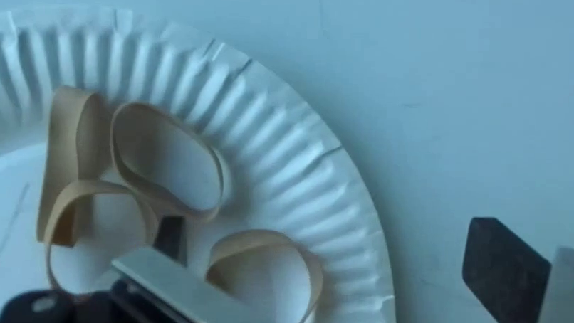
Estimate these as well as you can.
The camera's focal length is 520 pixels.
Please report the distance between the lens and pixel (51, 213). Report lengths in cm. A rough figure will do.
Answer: Depth: 18 centimetres.
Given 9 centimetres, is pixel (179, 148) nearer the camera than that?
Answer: nope
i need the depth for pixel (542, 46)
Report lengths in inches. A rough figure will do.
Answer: Somewhere near 9 inches.
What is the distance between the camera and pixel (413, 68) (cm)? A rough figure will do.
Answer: That's 22 centimetres.
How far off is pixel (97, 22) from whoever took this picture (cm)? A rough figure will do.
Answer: Roughly 18 centimetres.
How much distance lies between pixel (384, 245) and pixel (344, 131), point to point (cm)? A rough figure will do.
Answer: Looks like 5 centimetres.
